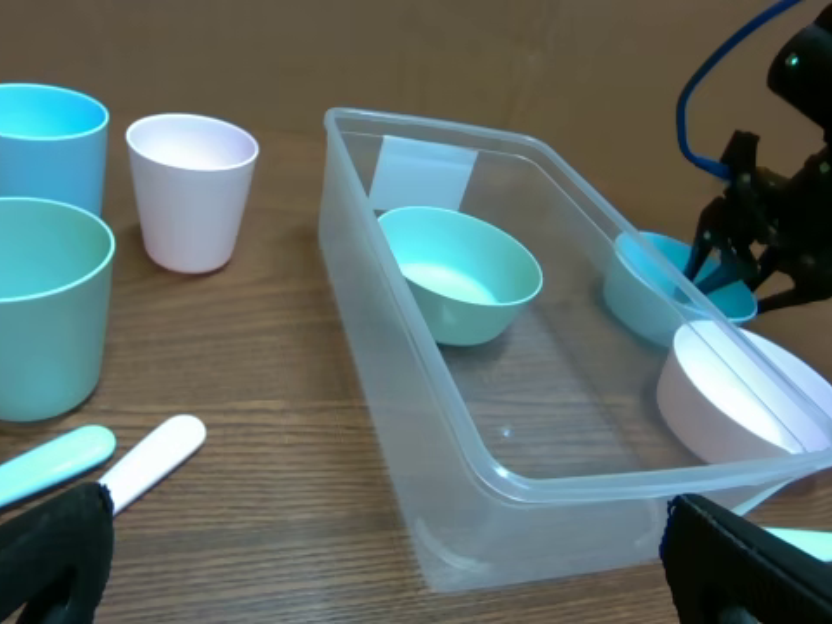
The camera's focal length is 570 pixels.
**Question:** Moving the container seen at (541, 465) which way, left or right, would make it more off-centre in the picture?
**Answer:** right

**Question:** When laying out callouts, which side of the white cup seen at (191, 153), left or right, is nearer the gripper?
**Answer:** right

